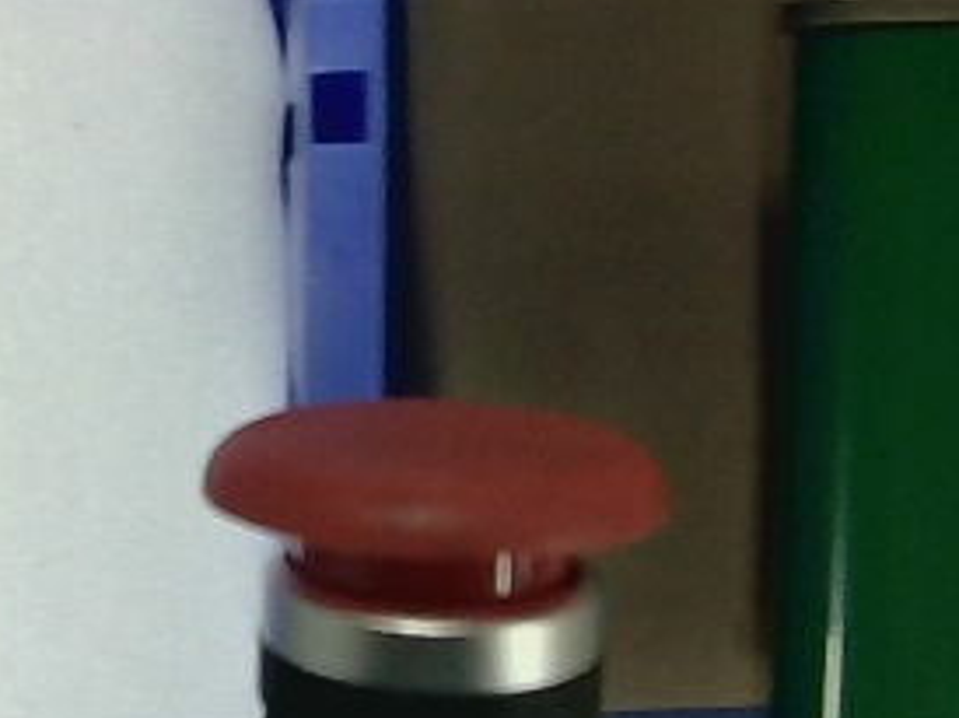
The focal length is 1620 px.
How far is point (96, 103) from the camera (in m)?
0.341
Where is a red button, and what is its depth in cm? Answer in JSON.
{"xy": [411, 502], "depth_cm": 13.3}
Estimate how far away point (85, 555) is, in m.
0.354
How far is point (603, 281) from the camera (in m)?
0.371
